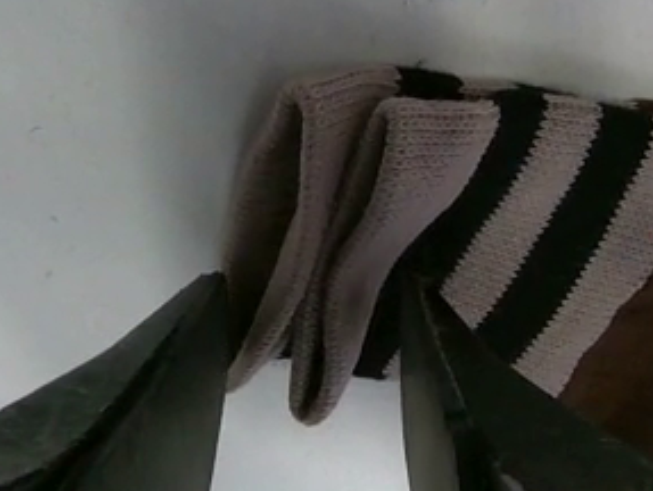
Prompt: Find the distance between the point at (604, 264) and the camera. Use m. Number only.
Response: 0.152

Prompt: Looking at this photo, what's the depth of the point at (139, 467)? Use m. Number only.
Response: 0.093

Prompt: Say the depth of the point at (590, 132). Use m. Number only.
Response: 0.137

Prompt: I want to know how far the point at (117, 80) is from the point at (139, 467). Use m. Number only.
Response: 0.059

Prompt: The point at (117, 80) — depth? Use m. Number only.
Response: 0.129

